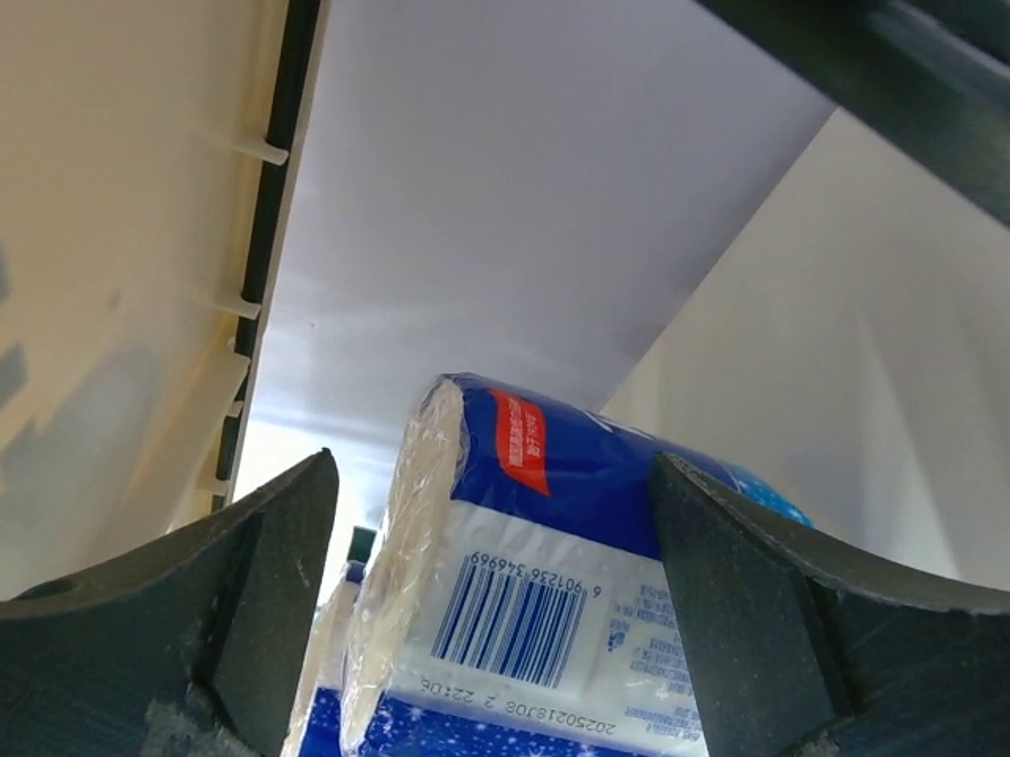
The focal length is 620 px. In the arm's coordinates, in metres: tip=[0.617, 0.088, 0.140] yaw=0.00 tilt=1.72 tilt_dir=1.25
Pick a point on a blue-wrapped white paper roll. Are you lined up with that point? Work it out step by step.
Blue-wrapped white paper roll: at (513, 611)
Spot straight below the gripper: (494, 466)
Offset right in the picture ≈ -0.008 m (measured in the arm's xy plane; from this camera angle, the point appears right of the landing spot)
Offset up in the picture ≈ -0.035 m
Picture right, in the arm's axes = (cos(yaw), sin(yaw)) = (cos(0.00), sin(0.00)) = (1.000, 0.000)
Picture up, in the arm's axes = (-sin(yaw), cos(yaw)) = (0.000, 1.000)
Move = offset right × picture right + offset up × picture up = -0.008 × (1.000, 0.000) + (-0.035) × (0.000, 1.000) = (-0.008, -0.035) m
Goal = tip + move = (0.617, 0.088) + (-0.008, -0.035) = (0.609, 0.053) m
Distance to move = √((-0.008)² + (-0.035)²) = 0.036 m
Lined up (within 0.02 m)? 0.036 ≥ 0.02, so no
